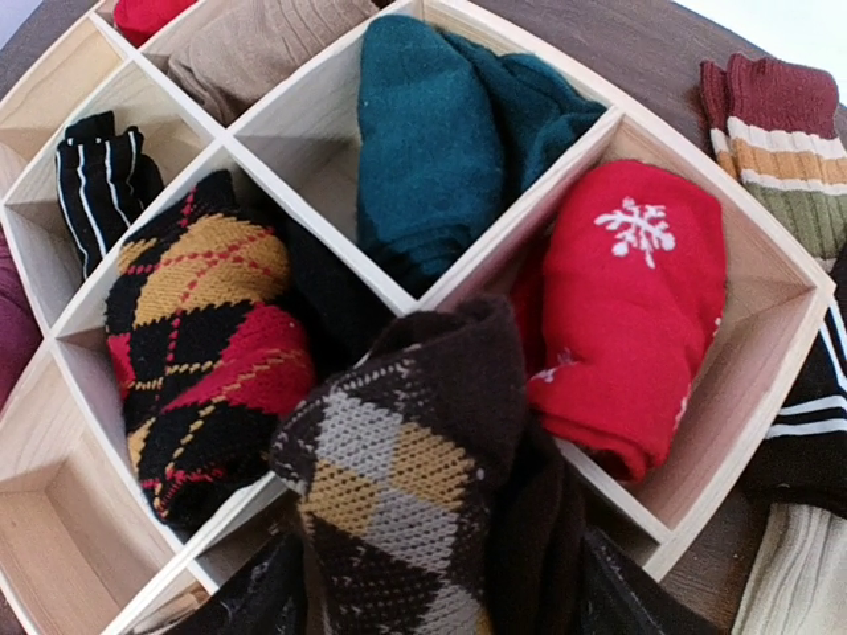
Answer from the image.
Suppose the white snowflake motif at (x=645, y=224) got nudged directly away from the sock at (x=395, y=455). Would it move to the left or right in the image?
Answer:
right
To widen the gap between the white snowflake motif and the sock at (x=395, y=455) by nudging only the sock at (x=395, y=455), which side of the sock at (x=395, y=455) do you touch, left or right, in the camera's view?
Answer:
right
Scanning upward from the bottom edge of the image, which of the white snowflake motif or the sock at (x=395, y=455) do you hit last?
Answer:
the white snowflake motif
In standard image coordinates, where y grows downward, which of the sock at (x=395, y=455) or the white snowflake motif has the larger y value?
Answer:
the sock
